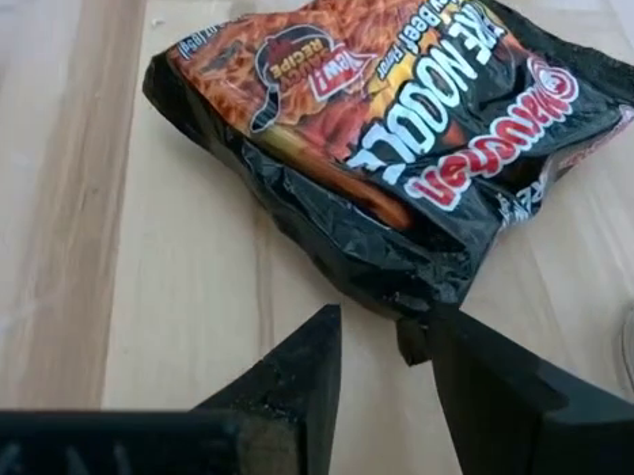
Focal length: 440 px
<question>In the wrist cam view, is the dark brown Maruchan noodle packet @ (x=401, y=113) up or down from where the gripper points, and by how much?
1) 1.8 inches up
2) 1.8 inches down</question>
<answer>1</answer>
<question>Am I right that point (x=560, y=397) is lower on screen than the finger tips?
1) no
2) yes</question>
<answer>2</answer>
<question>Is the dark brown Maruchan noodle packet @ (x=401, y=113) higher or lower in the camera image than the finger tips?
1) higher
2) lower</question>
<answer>1</answer>
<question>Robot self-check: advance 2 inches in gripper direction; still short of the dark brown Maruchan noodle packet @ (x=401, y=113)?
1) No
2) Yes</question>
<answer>1</answer>
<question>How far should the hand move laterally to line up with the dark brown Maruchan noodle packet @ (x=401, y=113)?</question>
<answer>0.3 inches right.</answer>
